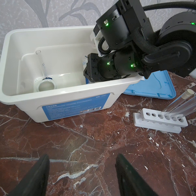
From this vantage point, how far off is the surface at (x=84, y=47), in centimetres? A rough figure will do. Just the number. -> 40
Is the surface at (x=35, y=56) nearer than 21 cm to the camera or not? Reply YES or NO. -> NO
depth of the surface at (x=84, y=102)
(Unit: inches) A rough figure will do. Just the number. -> 12
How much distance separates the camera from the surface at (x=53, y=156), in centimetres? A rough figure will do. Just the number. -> 30
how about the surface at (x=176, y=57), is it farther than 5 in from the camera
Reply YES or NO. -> YES
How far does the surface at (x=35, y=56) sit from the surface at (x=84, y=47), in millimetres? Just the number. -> 177
